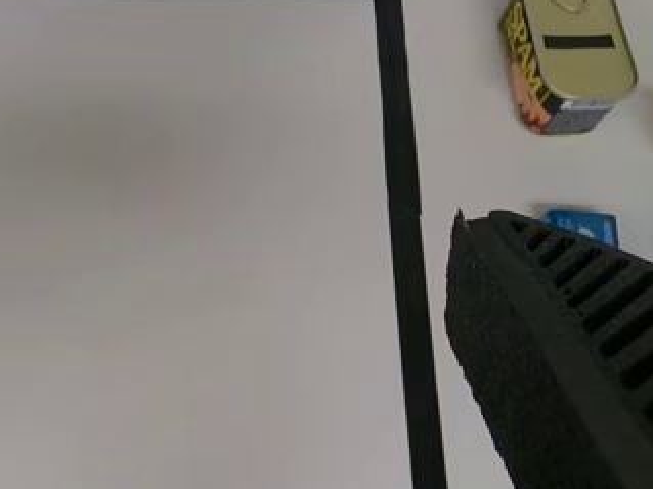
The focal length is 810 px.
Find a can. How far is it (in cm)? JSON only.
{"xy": [572, 68], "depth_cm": 46.3}
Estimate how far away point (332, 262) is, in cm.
45.7
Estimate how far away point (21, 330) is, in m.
0.44
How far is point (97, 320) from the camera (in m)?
0.44
